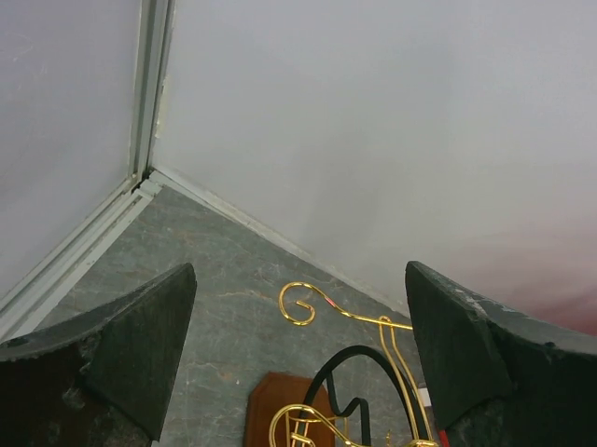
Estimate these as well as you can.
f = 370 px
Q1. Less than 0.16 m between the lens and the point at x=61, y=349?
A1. yep

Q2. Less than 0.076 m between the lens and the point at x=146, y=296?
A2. nope

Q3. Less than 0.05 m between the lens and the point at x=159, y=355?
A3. nope

